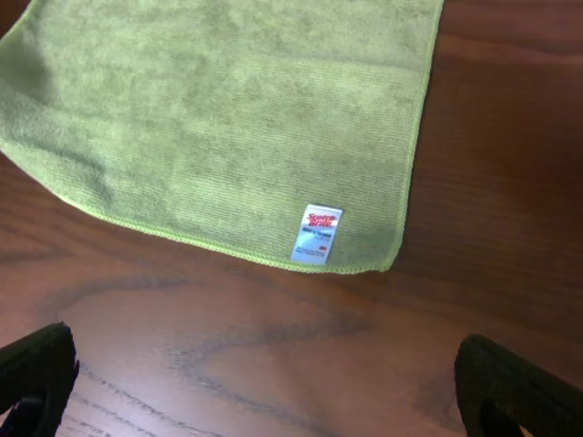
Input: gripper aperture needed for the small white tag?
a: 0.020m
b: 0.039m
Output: a: 0.020m
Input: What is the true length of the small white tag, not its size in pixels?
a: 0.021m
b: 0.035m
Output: b: 0.035m
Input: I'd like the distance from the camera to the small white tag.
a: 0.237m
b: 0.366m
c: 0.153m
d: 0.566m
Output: a: 0.237m
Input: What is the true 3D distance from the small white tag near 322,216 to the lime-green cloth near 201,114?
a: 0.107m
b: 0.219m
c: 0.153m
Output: a: 0.107m
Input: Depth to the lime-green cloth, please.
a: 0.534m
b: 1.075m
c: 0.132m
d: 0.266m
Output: d: 0.266m
